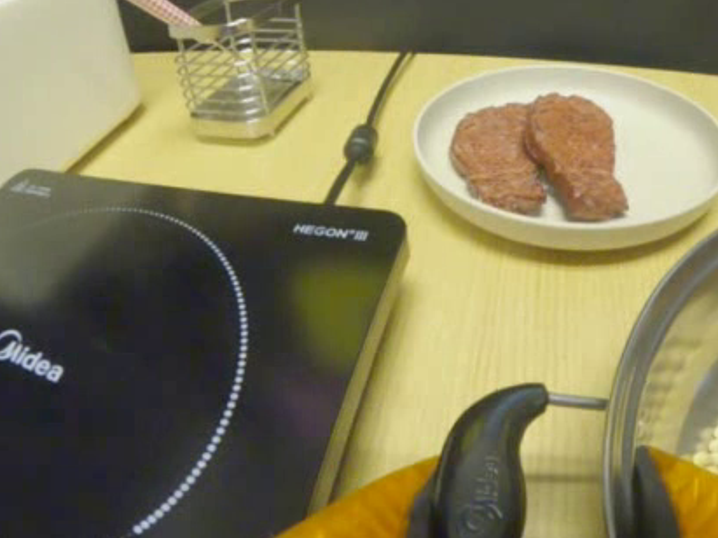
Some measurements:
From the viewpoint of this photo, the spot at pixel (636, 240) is 0.277 m away.
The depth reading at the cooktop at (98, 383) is 0.208 m.
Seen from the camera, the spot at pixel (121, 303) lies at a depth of 0.240 m.
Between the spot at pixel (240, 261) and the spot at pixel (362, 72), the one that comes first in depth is the spot at pixel (240, 261).
